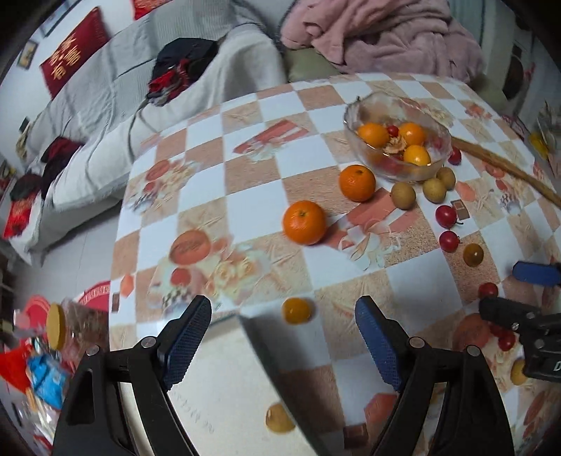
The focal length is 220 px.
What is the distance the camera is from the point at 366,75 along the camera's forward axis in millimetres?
306

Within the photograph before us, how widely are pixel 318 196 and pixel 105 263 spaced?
1363 millimetres

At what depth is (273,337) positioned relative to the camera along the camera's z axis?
0.551 feet

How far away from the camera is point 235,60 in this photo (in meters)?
0.47

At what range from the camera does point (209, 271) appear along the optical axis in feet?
0.67

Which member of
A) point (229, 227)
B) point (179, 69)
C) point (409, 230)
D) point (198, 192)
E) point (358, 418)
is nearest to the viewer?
point (358, 418)

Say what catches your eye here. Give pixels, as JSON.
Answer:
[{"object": "glass bowl", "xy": [398, 135]}, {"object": "grey-covered sofa", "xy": [105, 116]}, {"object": "pink blanket", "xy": [382, 31]}]

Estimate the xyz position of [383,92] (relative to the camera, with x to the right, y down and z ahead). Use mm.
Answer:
(127, -185, 206)

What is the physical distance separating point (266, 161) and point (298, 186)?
5.9 cm

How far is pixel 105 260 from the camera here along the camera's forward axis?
0.99m

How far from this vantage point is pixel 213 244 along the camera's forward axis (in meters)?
0.22

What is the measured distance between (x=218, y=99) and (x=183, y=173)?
1.460ft

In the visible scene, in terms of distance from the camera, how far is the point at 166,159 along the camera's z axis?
1.003ft

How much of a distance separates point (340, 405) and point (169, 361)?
0.14 m

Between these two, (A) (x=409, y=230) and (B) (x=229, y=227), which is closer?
(A) (x=409, y=230)

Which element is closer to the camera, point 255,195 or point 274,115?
point 255,195

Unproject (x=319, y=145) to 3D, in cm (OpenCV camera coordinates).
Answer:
(4.6, -11.9, 25.2)

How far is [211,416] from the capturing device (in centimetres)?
13.8
